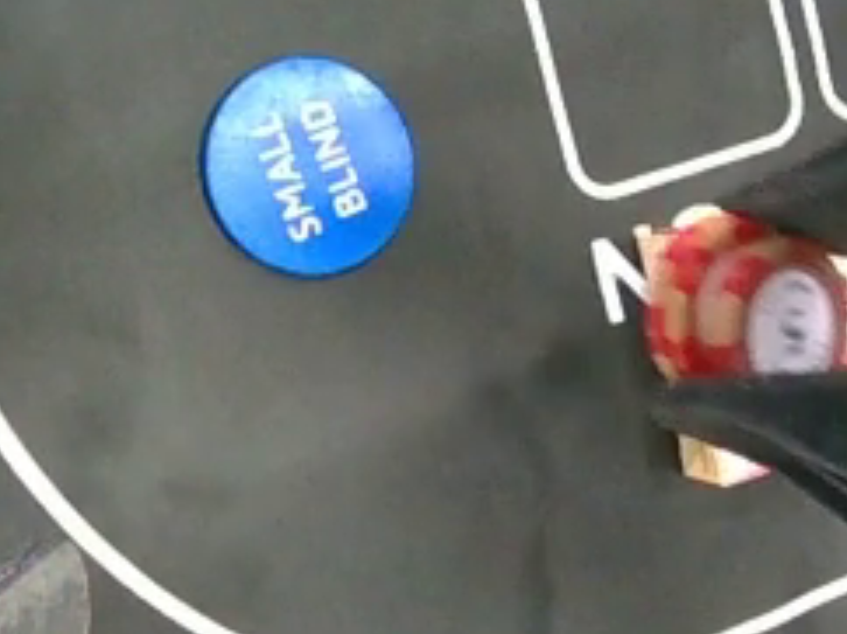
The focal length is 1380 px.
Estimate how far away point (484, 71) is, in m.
0.332
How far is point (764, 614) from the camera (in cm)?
38.2
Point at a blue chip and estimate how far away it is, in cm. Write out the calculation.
Location: (309, 159)
Endpoints: (308, 57), (308, 278)
Size in pixels = 278 - 57 = 221 px
Physical size ≈ 5.0 cm
Distance = focal length * physical size / size in pixels = 1380 * 5.0 / 221 = 31.2 cm
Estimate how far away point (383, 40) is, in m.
0.322
